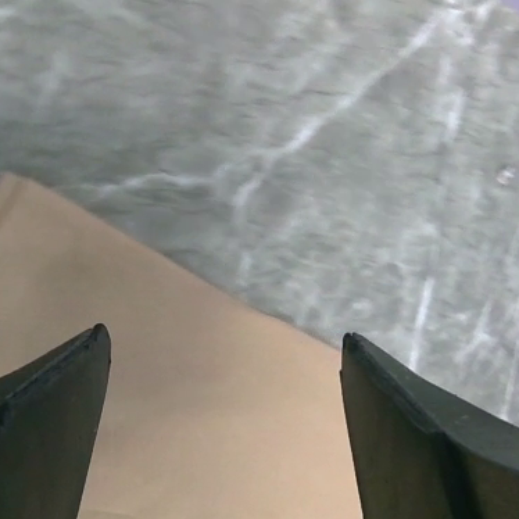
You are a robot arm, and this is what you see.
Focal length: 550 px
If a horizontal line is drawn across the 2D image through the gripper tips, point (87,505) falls below it.
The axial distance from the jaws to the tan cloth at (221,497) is 0.9 cm.
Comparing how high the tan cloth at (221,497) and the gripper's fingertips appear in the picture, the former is lower.
